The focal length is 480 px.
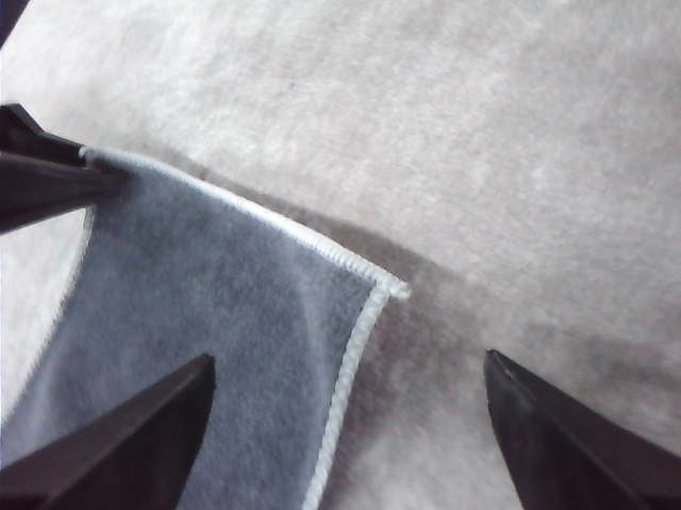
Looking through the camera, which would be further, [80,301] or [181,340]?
[80,301]

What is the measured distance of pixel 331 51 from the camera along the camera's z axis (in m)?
0.234

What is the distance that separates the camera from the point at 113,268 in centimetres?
27.4

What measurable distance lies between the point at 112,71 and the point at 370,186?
28.9 cm

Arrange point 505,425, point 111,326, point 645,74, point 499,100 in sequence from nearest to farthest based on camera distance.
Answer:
point 505,425, point 645,74, point 499,100, point 111,326

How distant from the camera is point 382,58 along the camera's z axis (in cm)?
21.2

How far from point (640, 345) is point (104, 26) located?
1.532ft

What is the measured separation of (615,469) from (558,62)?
137 millimetres

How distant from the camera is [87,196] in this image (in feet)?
0.840

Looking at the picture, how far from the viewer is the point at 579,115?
0.154 m

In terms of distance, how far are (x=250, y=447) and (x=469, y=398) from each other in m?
0.088

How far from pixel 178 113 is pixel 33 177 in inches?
3.84

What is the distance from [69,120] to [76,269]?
159 millimetres

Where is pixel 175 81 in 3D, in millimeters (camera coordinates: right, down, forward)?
(-113, -112, 313)

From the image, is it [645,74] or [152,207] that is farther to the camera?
[152,207]

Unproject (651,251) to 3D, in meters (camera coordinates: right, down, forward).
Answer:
(0.081, -0.001, 0.130)

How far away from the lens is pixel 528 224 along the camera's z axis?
0.151 m

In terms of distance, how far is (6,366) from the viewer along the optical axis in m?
0.317

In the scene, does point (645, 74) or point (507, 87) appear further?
point (507, 87)

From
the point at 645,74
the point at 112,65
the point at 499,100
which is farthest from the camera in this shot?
the point at 112,65

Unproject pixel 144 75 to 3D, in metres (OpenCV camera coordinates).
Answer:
(-0.145, -0.125, 0.341)

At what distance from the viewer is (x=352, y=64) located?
0.729 feet

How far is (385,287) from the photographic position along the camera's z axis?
162 millimetres
